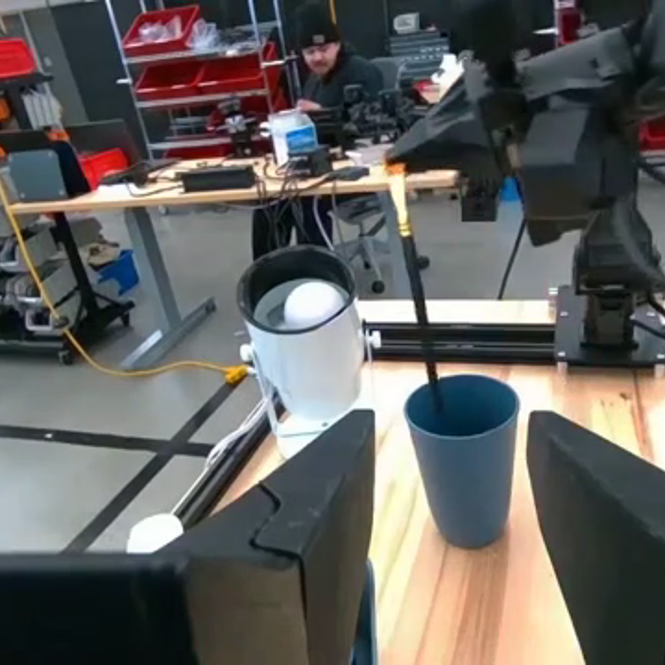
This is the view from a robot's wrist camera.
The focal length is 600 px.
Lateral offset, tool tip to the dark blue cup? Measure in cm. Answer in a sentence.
The side offset from the fingertips to the dark blue cup works out to 4.5 centimetres right.
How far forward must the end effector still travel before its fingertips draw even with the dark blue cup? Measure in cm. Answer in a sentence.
Moving straight along its axis, the tool tip reaches the level of the dark blue cup after 26.1 centimetres.
